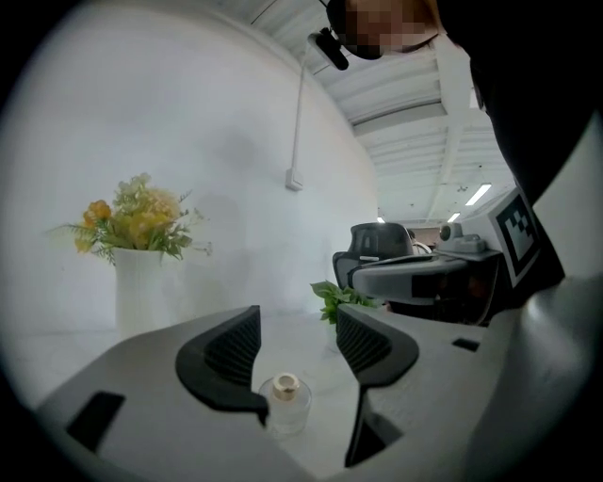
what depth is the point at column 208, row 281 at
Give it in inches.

~15.5 in.

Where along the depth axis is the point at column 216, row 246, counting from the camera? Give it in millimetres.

~413 mm.

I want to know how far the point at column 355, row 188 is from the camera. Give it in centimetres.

~136.6 cm.

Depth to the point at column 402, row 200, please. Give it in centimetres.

~379.1 cm.

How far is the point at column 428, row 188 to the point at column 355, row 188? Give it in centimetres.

~306.8 cm.

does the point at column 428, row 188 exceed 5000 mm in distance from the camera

No.

